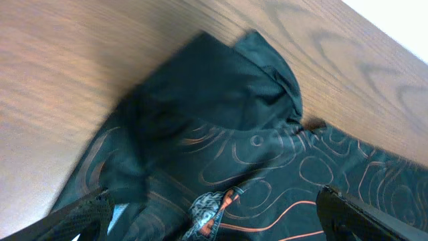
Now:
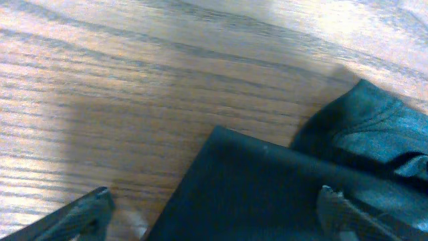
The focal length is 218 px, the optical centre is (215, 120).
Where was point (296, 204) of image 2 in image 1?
[225, 71]
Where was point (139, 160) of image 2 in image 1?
[168, 33]
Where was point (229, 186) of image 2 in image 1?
[201, 56]
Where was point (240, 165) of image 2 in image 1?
[207, 49]
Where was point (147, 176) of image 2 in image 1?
[170, 40]
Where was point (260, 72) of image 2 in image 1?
[222, 19]
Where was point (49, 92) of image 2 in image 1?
out of view
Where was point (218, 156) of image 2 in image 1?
[199, 43]
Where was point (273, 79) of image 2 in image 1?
[226, 24]
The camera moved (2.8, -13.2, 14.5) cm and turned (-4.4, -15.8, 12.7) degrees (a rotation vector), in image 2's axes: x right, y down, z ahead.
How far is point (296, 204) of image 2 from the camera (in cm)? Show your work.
Match in image 1: (225, 71)
Lens distortion: small
With the camera's turn undone = (225, 71) rotated by (4.4, 15.8, -12.7) degrees = (274, 42)
Parallax in y = 42 − 204 = -162 px
Pixels from centre = 42 − 120 = -78 px
Depth = (focal length × move down − pixels from centre × move ahead) / parallax = (218 × (-13.2) − (-78) × 14.5) / (-162) = (-2877.6 − (-1131)) / (-162) = -1746.6 / (-162) = 10.8 cm
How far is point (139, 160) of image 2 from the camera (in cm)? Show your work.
Match in image 1: (168, 33)
Lens distortion: small
With the camera's turn undone = (168, 33) rotated by (4.4, 15.8, -12.7) degrees = (208, 22)
Parallax in y = 22 − 160 = -138 px
Pixels from centre = 22 − 120 = -98 px
Depth = (focal length × move down − pixels from centre × move ahead) / parallax = (218 × (-13.2) − (-98) × 14.5) / (-138) = (-2877.6 − (-1421)) / (-138) = -1456.6 / (-138) = 10.6 cm
